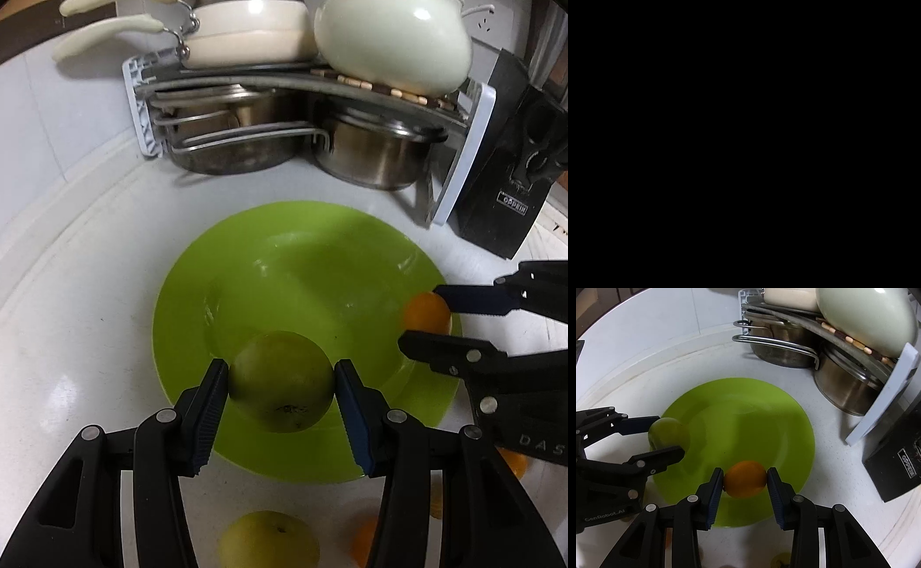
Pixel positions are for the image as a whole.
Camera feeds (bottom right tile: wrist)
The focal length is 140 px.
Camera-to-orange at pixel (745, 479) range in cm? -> 10.7 centimeters.
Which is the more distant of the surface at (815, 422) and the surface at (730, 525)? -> The surface at (815, 422).
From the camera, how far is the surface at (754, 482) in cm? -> 10.8 centimeters.
